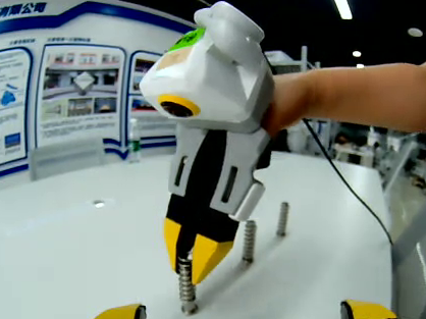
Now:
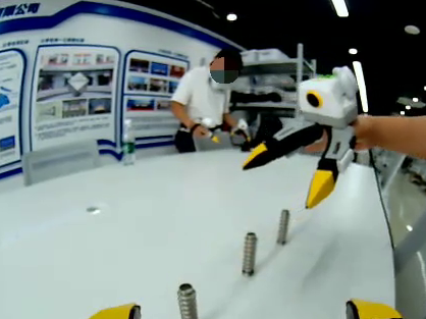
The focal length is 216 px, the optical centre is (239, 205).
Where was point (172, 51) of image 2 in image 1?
hidden
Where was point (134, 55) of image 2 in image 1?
[139, 56]
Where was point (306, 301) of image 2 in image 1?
[303, 288]
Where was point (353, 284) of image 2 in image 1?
[350, 275]
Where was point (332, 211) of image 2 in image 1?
[332, 208]
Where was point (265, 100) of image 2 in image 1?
hidden
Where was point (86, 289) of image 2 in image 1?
[89, 274]
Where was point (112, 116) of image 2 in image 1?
[117, 116]
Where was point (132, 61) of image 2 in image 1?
[138, 62]
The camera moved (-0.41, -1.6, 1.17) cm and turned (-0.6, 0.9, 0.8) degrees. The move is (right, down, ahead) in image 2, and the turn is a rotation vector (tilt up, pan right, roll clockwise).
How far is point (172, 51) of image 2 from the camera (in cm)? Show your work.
Same point in image 1: hidden, so can't triangulate
Depth ≈ 204.0 cm
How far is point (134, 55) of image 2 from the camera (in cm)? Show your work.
Same point in image 1: (139, 56)
Lens distortion: too large to triangulate
Depth ≈ 168.2 cm
